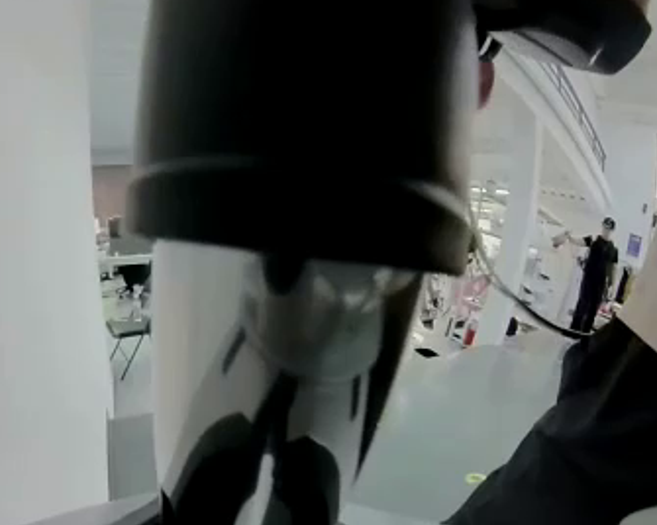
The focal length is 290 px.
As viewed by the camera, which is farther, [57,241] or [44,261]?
[57,241]

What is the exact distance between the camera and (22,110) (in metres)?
0.329

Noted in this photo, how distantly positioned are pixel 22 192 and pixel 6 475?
17.43 inches

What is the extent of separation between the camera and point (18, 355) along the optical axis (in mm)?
235

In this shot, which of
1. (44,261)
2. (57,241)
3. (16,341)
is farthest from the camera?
(57,241)

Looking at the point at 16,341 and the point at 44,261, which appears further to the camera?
the point at 44,261

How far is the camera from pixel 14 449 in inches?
6.22

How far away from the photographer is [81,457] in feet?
1.364

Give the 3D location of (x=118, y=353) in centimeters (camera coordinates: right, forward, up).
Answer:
(-178.2, 202.9, -72.7)

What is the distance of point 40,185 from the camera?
43.3cm

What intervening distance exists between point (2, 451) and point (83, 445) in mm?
496

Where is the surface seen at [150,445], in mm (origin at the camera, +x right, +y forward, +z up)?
(-733, 940, -778)

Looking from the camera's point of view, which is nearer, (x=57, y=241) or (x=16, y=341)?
(x=16, y=341)

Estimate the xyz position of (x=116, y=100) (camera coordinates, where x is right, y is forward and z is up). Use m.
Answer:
(-2.278, 2.911, 2.128)

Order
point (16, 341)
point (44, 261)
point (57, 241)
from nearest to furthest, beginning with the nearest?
point (16, 341)
point (44, 261)
point (57, 241)

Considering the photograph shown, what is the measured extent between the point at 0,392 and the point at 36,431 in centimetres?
12.6

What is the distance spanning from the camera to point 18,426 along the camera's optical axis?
0.184 meters

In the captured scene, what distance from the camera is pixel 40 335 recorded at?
0.338 meters

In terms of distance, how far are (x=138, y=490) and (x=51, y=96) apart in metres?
1.315

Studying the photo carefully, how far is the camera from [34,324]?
12.60 inches

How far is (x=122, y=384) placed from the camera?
5.456 ft

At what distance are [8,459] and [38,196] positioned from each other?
1.673 ft

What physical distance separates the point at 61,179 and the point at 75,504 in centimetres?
87.7
